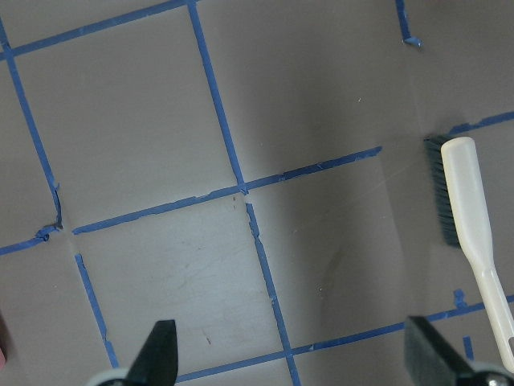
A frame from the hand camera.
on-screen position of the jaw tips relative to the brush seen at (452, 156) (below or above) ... below
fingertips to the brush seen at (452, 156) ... right by 203 mm, then up by 70 mm, then forward by 270 mm
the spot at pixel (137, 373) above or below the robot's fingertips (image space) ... below
